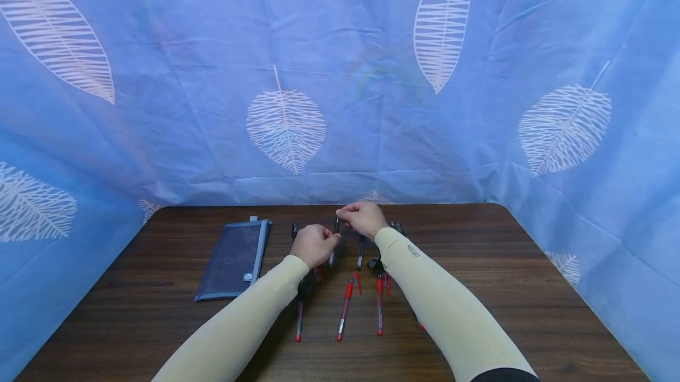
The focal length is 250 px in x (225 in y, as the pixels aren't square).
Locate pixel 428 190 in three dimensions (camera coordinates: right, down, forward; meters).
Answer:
(0.258, -0.004, 0.683)

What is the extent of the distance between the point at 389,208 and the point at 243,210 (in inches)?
16.54

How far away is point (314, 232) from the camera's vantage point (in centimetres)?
49.4

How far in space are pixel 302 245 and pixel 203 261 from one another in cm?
27.6

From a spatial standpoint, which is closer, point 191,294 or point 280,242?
point 191,294

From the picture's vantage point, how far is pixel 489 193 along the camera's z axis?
0.729m

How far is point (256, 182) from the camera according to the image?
2.123 ft

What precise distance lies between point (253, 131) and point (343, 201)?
329 mm

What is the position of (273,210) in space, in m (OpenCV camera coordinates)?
(-0.173, 0.061, 0.739)

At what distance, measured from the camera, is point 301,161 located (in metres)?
0.609

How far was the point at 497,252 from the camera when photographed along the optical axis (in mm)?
594

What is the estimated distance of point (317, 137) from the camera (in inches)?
22.13

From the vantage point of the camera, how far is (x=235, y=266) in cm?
55.3

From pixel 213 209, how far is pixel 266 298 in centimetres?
45.2

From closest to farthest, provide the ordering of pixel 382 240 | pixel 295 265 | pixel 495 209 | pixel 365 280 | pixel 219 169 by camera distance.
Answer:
1. pixel 295 265
2. pixel 382 240
3. pixel 365 280
4. pixel 219 169
5. pixel 495 209

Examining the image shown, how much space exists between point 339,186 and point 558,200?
1.593 ft

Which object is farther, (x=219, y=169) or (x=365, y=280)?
(x=219, y=169)

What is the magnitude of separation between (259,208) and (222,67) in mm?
424

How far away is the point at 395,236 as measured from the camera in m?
0.463

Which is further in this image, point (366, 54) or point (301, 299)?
point (301, 299)

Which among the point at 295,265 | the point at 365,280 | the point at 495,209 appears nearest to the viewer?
the point at 295,265

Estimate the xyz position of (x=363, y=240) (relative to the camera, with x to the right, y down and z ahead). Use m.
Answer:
(0.077, 0.135, 0.633)

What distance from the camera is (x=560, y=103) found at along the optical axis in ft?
1.683
